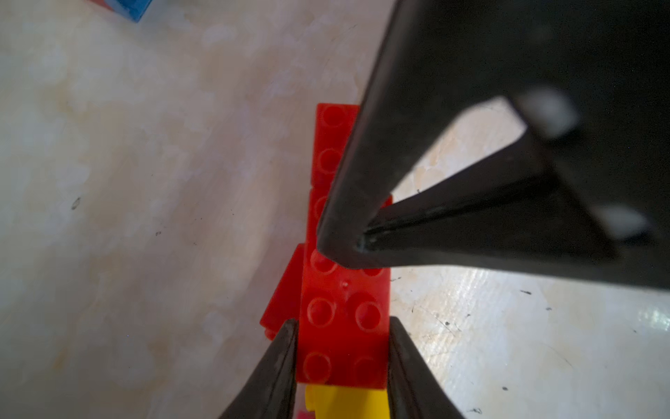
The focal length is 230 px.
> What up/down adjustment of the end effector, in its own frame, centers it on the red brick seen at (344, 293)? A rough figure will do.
Seen from the wrist camera, the red brick seen at (344, 293) sits off the gripper axis vertically, at 2 centimeters up.
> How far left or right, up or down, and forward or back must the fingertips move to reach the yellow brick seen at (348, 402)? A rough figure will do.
The fingertips will meet the yellow brick seen at (348, 402) after a gripper-frame move of 0 centimeters right, 2 centimeters down and 1 centimeter back.
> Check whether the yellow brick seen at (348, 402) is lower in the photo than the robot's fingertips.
Yes.
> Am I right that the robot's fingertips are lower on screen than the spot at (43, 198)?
Yes.
